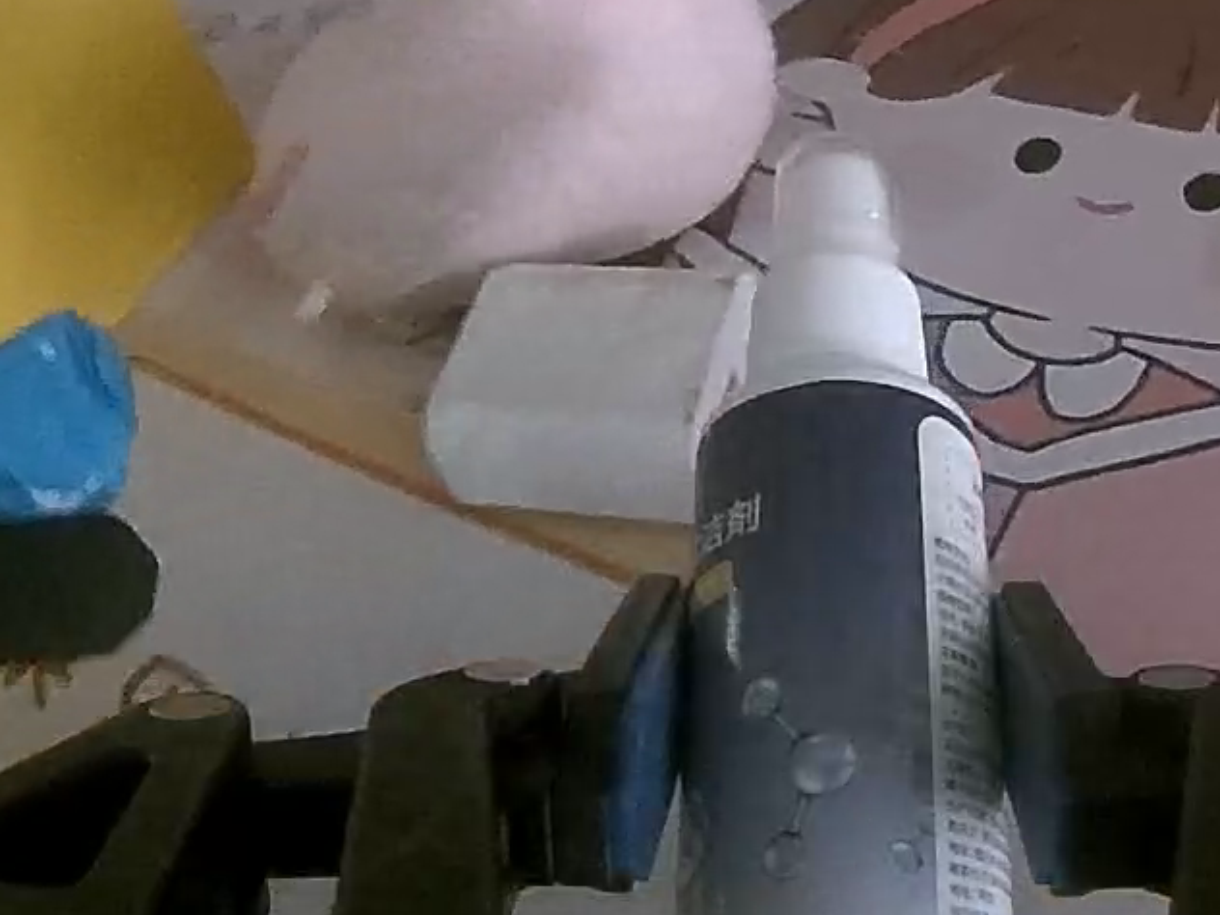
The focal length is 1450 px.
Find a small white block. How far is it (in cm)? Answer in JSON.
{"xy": [574, 392], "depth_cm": 24.6}
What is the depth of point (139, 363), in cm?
31.3
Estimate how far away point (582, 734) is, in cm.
9.9
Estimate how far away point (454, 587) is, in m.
0.253
